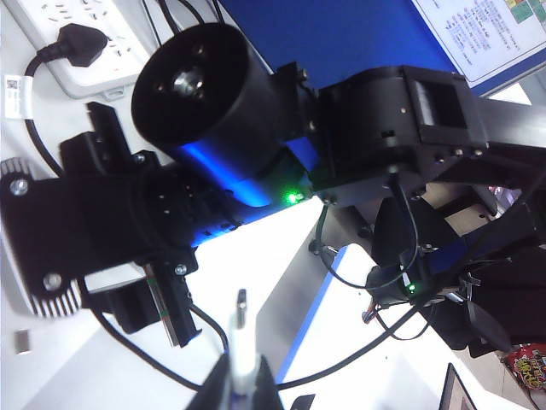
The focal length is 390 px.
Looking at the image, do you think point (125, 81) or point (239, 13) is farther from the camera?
point (239, 13)

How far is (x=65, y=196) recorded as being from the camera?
0.615 feet

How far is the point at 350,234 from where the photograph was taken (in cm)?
183.5

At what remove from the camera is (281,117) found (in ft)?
0.562

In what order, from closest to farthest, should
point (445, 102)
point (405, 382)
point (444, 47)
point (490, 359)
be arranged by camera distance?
point (445, 102) < point (444, 47) < point (405, 382) < point (490, 359)

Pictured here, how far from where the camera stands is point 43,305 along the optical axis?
167mm

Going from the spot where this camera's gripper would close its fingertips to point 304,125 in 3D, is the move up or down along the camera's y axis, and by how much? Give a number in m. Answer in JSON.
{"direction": "up", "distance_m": 0.073}

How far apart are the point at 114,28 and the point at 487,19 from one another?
440 millimetres

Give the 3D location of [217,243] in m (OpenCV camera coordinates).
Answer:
(-0.075, 0.045, 0.459)

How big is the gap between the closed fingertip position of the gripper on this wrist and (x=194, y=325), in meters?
0.175

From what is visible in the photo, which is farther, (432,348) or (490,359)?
(490,359)

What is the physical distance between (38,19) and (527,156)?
1.333ft

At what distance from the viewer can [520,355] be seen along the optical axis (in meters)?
2.400

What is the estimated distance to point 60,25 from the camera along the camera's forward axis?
1.161ft

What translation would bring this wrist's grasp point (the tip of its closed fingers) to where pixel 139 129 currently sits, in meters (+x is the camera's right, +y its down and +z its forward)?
(-0.054, -0.072, 0.079)

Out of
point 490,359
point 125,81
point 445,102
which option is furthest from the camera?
point 490,359

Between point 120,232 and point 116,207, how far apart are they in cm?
1.4

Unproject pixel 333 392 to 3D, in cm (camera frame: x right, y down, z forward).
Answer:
(7.2, 24.9, 52.0)

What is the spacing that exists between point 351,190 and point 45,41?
314 millimetres

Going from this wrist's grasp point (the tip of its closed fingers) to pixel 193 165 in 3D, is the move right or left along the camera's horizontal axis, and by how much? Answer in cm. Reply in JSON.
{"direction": "left", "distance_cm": 3.1}

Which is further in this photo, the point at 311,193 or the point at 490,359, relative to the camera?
the point at 490,359

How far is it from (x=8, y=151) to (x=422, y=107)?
321 millimetres

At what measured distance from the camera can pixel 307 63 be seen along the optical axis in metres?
0.633

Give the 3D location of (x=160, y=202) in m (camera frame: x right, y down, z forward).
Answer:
(-0.072, -0.002, 0.233)

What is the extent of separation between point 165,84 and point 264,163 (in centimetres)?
5.8

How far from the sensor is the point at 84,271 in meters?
0.186

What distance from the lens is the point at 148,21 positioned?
463mm
